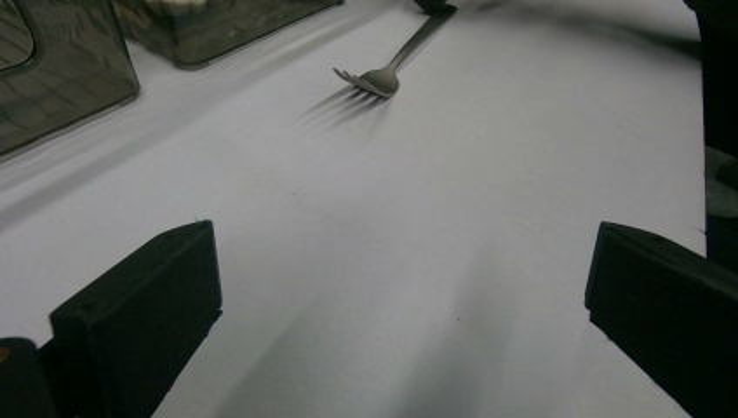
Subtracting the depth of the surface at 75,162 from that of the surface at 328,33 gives 98 millimeters.
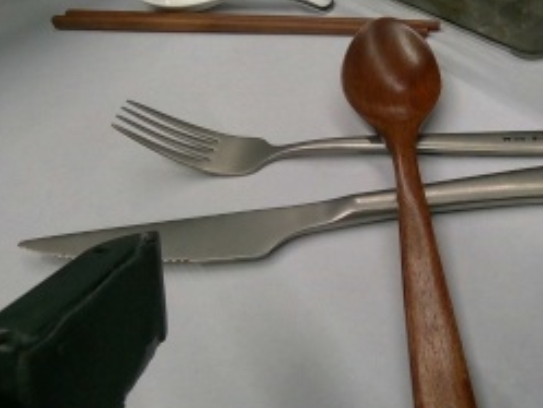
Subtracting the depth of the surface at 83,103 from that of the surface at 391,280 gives -123 millimeters.
